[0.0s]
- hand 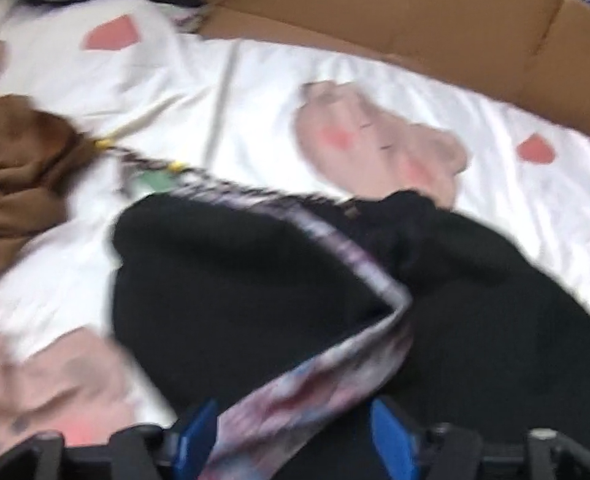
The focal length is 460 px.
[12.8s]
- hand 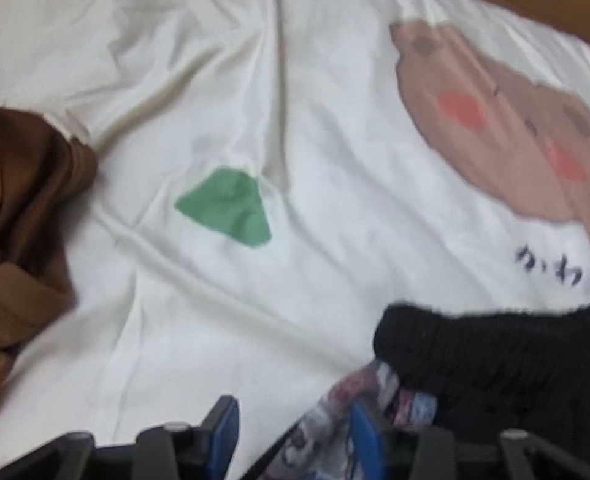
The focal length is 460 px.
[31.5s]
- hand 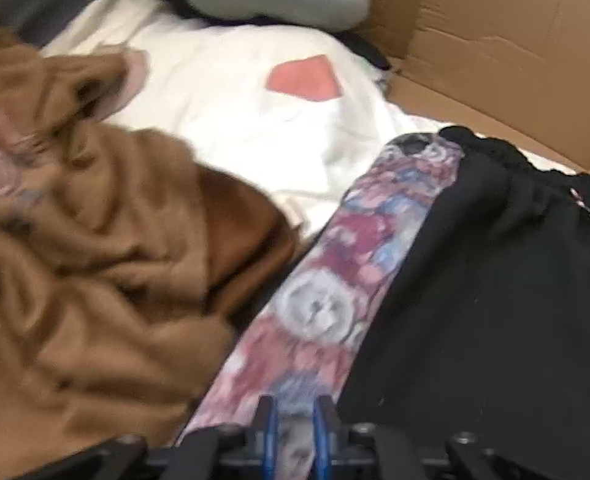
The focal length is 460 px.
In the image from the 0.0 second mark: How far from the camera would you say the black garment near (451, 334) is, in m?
Estimated at 0.298 m.
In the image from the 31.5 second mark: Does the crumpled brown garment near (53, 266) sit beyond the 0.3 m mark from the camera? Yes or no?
No.
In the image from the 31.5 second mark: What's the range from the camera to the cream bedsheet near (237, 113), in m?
About 0.333 m from the camera.
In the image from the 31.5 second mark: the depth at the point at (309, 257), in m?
Somewhere near 0.227 m.
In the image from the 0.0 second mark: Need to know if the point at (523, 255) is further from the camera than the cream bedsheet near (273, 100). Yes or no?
No.
